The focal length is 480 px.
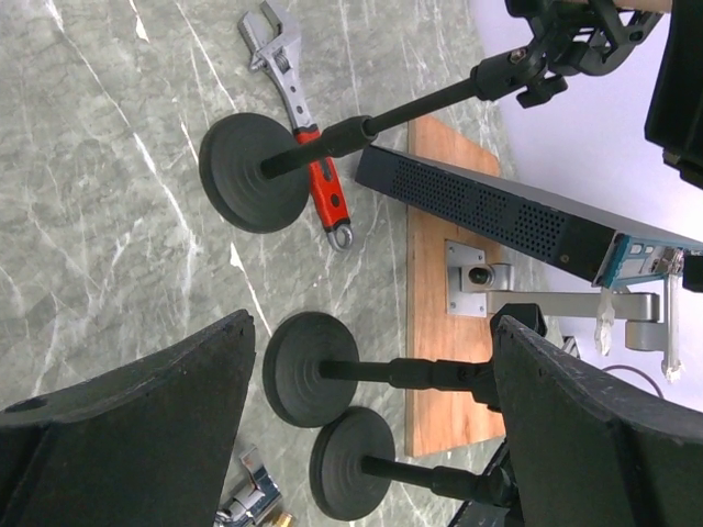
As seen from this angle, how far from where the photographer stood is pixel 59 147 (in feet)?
1.122

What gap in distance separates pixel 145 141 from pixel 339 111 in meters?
0.227

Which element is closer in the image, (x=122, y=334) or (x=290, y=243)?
(x=122, y=334)

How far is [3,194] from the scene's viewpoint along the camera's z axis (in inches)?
12.49

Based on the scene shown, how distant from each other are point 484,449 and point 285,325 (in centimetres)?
39.6

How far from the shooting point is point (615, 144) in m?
0.755

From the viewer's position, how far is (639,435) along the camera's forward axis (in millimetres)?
58

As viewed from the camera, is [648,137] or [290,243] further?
[290,243]

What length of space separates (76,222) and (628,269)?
0.410 m

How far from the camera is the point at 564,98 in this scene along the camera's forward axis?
78.1cm

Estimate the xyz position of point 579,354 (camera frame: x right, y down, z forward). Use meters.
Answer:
(0.479, 0.190, 0.954)

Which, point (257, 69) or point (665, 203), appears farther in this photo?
point (665, 203)

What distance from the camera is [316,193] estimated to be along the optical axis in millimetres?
488

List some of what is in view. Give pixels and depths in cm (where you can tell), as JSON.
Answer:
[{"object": "whole wrench", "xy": [315, 169]}, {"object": "stand", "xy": [246, 172], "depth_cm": 42.1}]

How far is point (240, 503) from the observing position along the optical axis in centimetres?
38.5

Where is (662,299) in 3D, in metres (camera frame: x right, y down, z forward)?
(0.324, 0.037, 0.463)

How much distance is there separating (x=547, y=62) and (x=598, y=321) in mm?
314

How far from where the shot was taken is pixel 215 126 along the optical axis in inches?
16.39
